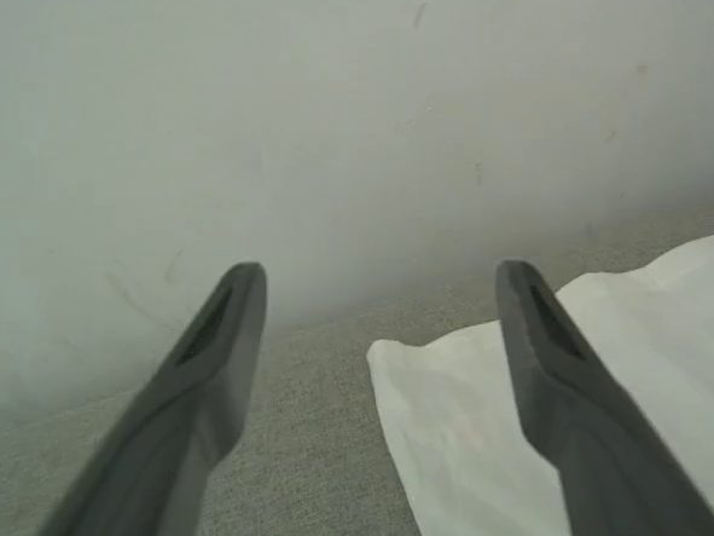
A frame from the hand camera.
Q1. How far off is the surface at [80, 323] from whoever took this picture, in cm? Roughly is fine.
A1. About 45 centimetres.

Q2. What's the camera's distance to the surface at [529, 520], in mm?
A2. It's roughly 244 millimetres from the lens.

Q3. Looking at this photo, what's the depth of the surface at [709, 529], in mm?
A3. Its depth is about 62 millimetres.

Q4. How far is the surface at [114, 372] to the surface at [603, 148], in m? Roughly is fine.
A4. I get 0.41 metres.

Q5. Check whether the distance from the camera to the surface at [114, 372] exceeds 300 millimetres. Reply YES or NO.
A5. YES

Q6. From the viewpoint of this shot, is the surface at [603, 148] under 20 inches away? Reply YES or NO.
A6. YES

